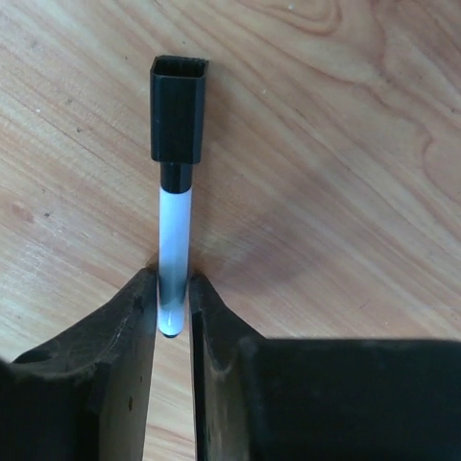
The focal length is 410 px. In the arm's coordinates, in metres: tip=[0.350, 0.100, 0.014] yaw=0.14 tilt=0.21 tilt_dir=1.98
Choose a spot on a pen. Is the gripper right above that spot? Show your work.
Pen: at (174, 245)
Where the gripper would land: (171, 277)
Error right in the picture ≈ 0.002 m
Error up in the picture ≈ 0.022 m
Picture right, in the arm's axes = (cos(yaw), sin(yaw)) = (cos(0.14), sin(0.14)) = (0.990, 0.140)
Picture up, in the arm's axes = (-sin(yaw), cos(yaw)) = (-0.140, 0.990)
Move = error right × picture right + error up × picture up = 0.002 × (0.990, 0.140) + 0.022 × (-0.140, 0.990) = (-0.001, 0.022) m
New position = tip + move = (0.350, 0.100) + (-0.001, 0.022) = (0.349, 0.122) m
Distance to move = √((-0.001)² + 0.022²) = 0.022 m
Lined up (within 0.02 m)? 0.022 ≥ 0.02, so no
